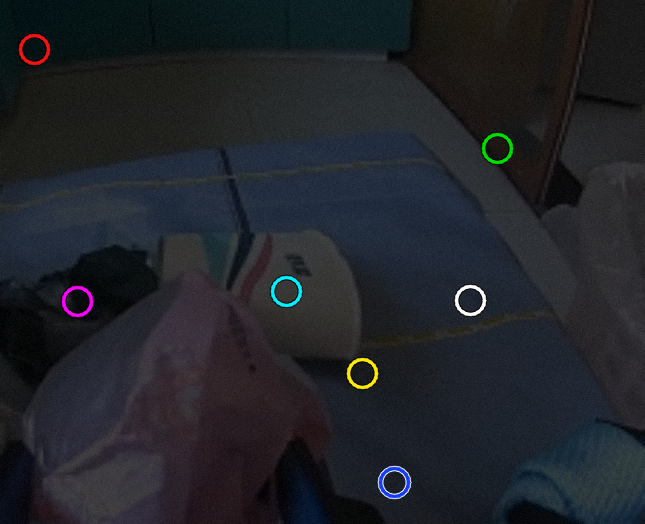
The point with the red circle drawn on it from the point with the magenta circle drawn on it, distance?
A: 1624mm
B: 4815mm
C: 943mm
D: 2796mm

A

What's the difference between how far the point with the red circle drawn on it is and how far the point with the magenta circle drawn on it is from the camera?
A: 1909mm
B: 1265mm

B

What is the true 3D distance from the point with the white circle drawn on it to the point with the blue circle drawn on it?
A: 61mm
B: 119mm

B

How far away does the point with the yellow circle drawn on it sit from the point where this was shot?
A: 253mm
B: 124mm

A

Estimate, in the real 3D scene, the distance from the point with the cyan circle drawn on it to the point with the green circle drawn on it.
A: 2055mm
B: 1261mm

B

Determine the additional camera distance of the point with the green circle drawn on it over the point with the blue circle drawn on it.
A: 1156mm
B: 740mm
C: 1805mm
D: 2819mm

A

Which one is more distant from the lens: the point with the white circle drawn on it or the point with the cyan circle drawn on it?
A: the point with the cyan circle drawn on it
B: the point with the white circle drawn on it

B

